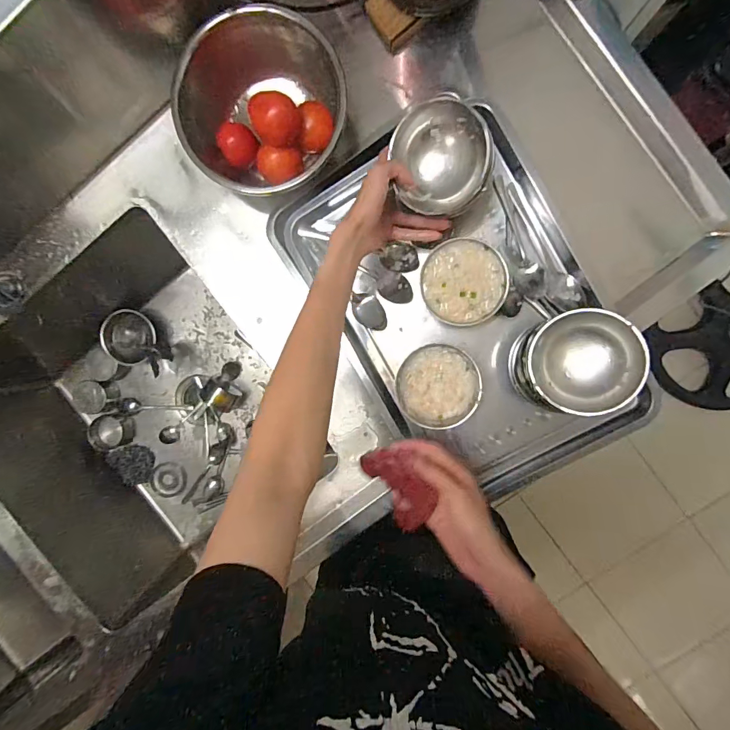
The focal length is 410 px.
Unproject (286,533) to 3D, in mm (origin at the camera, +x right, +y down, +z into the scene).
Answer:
(-59, 128, 312)

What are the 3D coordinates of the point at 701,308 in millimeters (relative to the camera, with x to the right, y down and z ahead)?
(1063, -178, 1307)

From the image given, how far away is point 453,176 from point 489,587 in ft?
1.454

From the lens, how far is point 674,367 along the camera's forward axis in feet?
4.559

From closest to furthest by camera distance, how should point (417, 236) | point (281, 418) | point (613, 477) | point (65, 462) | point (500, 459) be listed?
point (281, 418) → point (417, 236) → point (500, 459) → point (65, 462) → point (613, 477)

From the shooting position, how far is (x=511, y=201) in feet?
1.814

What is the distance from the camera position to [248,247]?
629mm

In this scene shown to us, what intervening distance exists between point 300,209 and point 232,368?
0.470 metres

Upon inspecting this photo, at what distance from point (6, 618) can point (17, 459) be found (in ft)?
2.190

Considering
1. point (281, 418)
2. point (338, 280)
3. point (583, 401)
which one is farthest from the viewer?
point (583, 401)

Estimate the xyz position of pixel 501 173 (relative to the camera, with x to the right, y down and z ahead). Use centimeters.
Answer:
(18.1, -25.3, 54.9)

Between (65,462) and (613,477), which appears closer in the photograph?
(65,462)

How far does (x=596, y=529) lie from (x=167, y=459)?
1.738 metres

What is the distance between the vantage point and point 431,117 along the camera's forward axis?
45.8cm

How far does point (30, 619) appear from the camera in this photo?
1238 mm

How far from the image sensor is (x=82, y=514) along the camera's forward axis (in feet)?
3.348

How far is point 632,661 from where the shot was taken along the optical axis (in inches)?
58.04

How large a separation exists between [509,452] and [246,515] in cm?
39.3

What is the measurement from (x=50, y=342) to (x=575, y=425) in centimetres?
106.8

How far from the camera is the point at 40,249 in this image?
69.7cm

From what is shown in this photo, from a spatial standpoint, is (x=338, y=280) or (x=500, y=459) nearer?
(x=338, y=280)

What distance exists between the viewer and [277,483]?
12.77 inches

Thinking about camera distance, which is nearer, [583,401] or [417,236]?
[583,401]
